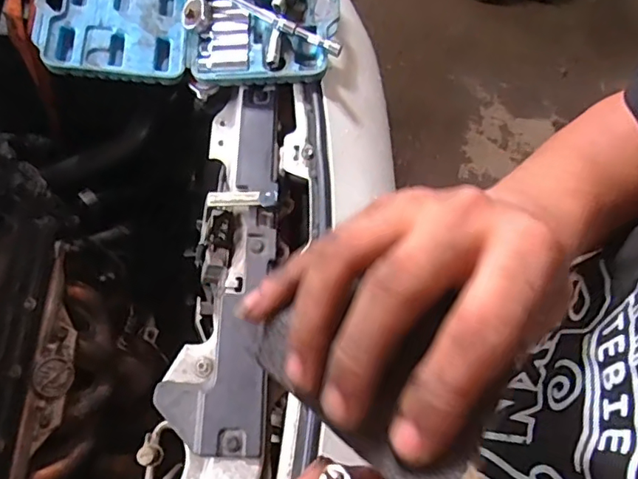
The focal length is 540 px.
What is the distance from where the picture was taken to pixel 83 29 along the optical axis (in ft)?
2.17

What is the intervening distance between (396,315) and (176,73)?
583 millimetres

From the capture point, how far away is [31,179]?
0.64m

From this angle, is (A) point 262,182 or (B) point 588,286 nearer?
(B) point 588,286

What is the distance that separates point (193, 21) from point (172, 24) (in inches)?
1.48

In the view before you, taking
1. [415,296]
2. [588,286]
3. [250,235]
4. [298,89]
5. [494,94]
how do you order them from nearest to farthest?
[415,296], [588,286], [250,235], [298,89], [494,94]

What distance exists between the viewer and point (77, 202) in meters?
0.85

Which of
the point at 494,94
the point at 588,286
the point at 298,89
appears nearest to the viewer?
the point at 588,286

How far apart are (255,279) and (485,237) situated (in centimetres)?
43.3

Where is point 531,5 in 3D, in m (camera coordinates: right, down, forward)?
(0.721, -0.798, 1.833)

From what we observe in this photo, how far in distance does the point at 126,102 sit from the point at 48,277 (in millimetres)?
301

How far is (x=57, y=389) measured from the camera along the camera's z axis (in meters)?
0.67

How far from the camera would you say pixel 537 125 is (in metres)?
1.66

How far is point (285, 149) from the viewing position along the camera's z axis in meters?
0.66

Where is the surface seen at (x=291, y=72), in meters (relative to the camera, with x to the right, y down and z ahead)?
(-0.035, -0.212, 0.669)

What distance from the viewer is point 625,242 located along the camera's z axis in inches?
12.76

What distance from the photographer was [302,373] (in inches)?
7.50

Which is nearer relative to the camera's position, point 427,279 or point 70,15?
point 427,279

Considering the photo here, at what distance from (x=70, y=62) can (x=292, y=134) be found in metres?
0.29

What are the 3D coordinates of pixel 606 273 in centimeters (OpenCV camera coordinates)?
(16.5, 1.9, 32.3)

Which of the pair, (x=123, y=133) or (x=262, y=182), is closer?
(x=262, y=182)

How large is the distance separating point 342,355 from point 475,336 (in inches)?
1.67

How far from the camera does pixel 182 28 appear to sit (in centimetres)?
68.0
